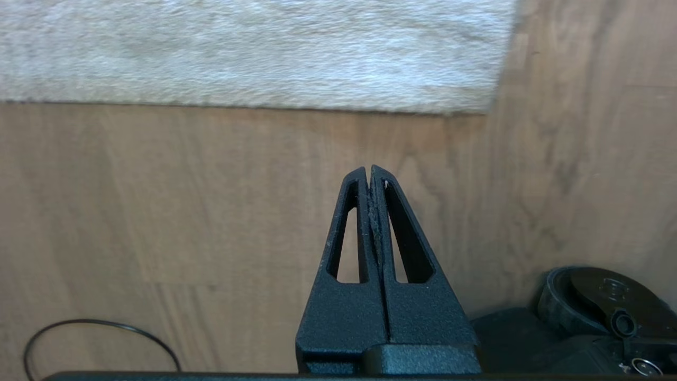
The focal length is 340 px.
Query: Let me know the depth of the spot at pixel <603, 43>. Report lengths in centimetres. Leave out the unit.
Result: 38
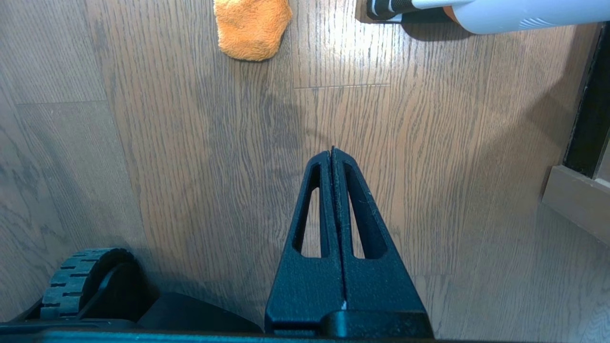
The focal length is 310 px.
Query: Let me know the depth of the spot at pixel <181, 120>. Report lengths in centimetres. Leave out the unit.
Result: 42
